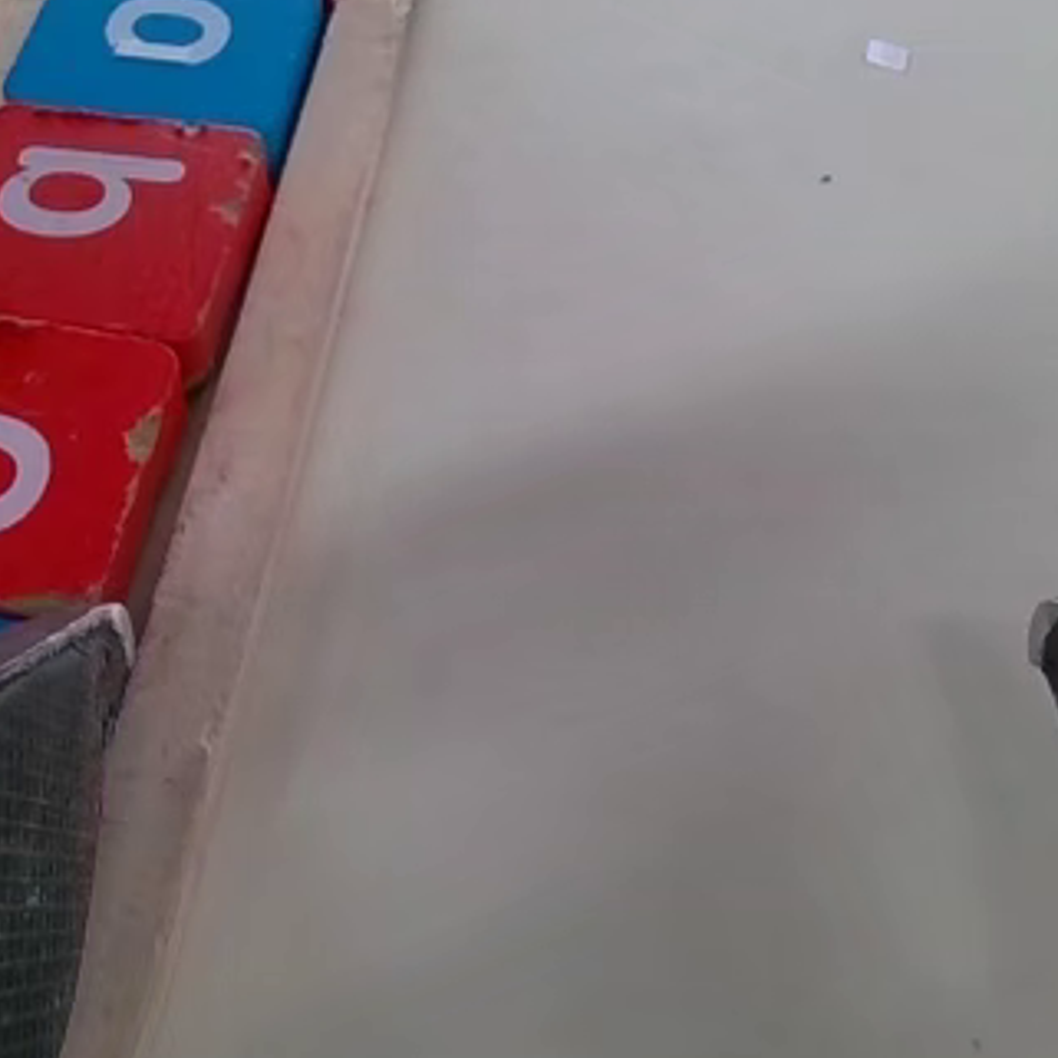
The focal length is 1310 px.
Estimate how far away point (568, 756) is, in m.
0.120
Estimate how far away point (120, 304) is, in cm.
13.0
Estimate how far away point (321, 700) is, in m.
0.119
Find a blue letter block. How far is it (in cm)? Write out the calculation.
Location: (146, 28)
Edges: (44, 5), (307, 68)
Span in the image = √((307 - 44)² + (68 - 5)²) = 270 px
Real span ≈ 3.2 cm
Distance from the camera = focal length × real span / span in the image = 1310 × 3.2 / 270 = 15.5 cm
